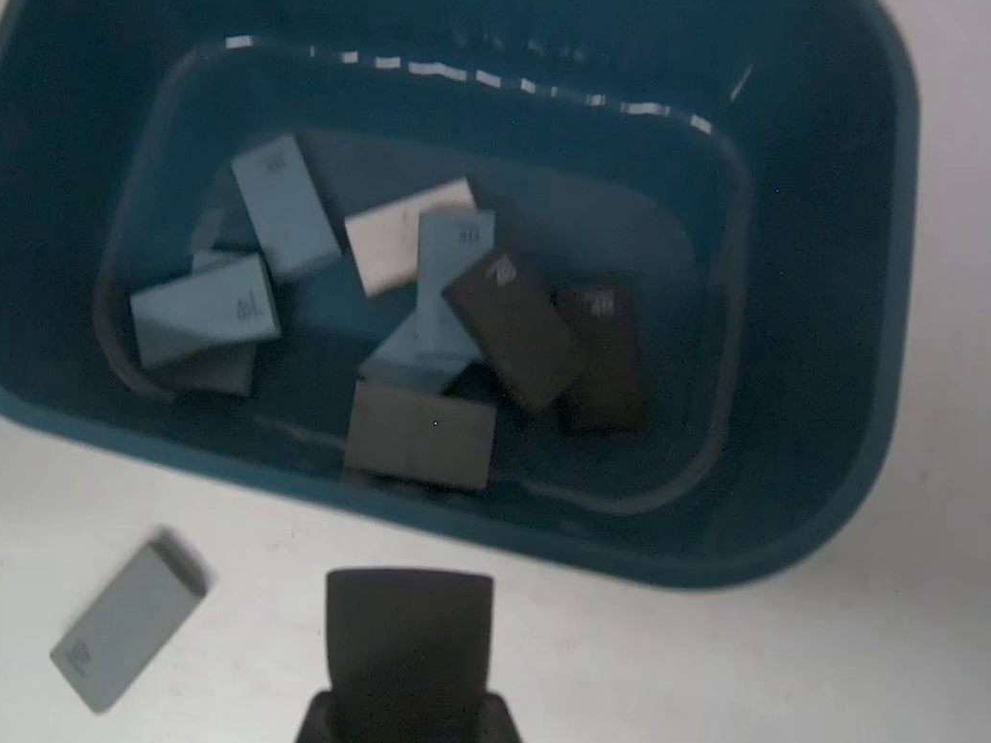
<question>Looking at a see-through print of this image from the printed side, is the grey eraser at (x=153, y=592) to the right or left of the dark eraser at (x=496, y=299)?
(A) left
(B) right</question>
<answer>(A) left</answer>
<question>Wedging a spacer between the dark eraser at (x=496, y=299) and the grey eraser at (x=153, y=592), should it be placed just left or right of the grey eraser at (x=153, y=592) in the image?
(A) left
(B) right</question>
<answer>(B) right</answer>
